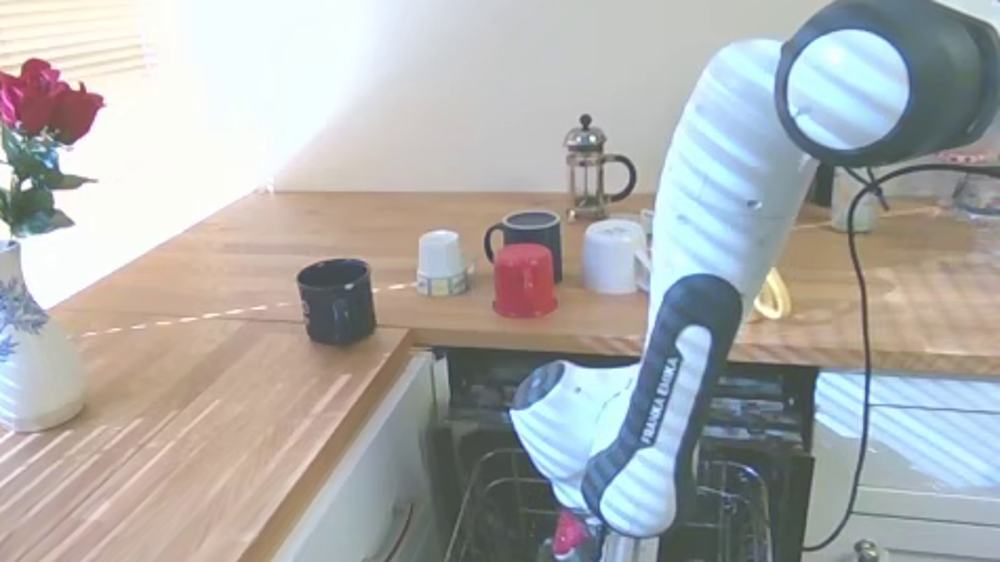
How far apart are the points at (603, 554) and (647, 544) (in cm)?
8.6
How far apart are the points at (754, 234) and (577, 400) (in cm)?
24.9
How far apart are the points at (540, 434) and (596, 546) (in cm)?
13.0
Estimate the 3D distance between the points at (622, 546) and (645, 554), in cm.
5.6
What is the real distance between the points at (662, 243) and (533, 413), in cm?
22.5
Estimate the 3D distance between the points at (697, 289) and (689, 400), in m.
0.09
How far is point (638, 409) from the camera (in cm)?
68.3
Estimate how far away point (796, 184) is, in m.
0.62
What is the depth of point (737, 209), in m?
0.62
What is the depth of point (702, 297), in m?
0.64
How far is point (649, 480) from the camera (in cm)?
69.8
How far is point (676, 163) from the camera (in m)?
0.65
